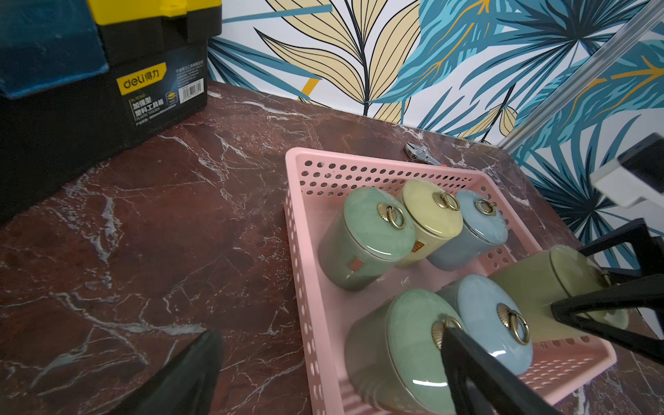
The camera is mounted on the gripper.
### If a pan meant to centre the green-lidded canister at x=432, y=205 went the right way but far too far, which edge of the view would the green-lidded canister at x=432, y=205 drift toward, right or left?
left

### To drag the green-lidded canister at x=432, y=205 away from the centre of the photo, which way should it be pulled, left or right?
right

